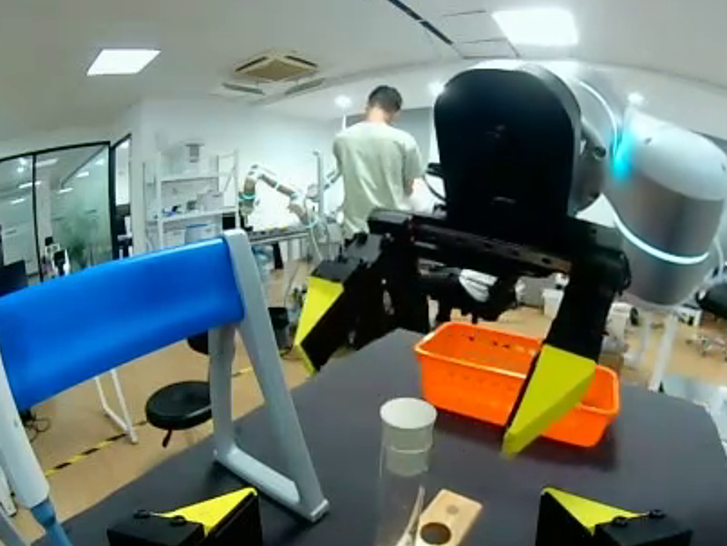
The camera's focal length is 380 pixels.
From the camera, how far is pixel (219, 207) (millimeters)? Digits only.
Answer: 4723
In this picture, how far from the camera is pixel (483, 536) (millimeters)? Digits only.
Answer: 286
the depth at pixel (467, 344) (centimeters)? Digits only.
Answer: 62.3
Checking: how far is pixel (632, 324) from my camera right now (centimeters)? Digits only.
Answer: 309.1
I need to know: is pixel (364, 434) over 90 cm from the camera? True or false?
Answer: False.
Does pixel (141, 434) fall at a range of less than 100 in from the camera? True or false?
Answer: True.
